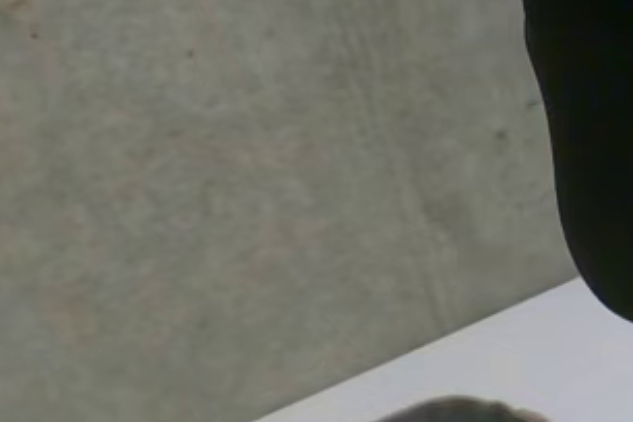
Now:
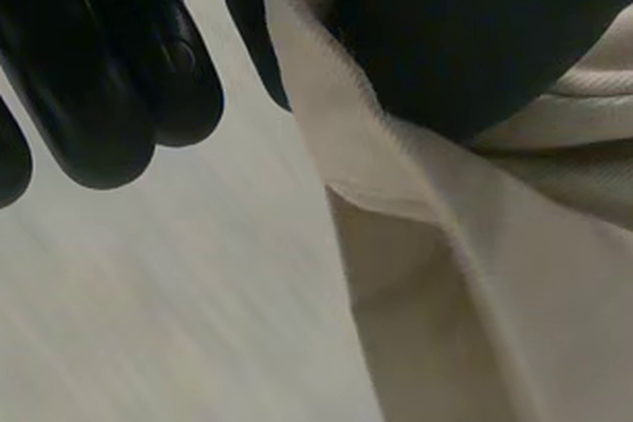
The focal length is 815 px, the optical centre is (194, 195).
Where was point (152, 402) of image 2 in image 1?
[19, 230]
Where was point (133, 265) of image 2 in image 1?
[27, 95]
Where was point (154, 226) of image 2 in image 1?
[56, 61]
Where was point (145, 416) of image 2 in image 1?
[10, 243]
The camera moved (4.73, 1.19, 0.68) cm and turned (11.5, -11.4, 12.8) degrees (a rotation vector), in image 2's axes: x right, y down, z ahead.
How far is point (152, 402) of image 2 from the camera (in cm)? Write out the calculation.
Match in image 1: (19, 230)
Lens distortion: small
With the camera's turn undone = (19, 230) rotated by (-11.5, 11.4, -12.8) degrees = (211, 415)
Parallax in x = 211 - 152 = 59 px
Pixels from centre = 211 - 194 = 17 px
Depth = (focal length × move right - pixels from centre × move ahead) / parallax = (815 × 4.73 - 17 × 0.68) / 59 = (3854.95 - 11.56) / 59 = 3843.39 / 59 = 65.1 cm
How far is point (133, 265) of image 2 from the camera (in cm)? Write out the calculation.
Match in image 1: (27, 95)
Lens distortion: small
With the camera's turn undone = (27, 95) rotated by (-11.5, 11.4, -12.8) degrees = (191, 280)
Parallax in x = 191 - 133 = 58 px
Pixels from centre = 191 - 194 = -3 px
Depth = (focal length × move right - pixels from centre × move ahead) / parallax = (815 × 4.73 - (-3) × 0.68) / 58 = (3854.95 - (-2.04)) / 58 = 3856.99 / 58 = 66.5 cm
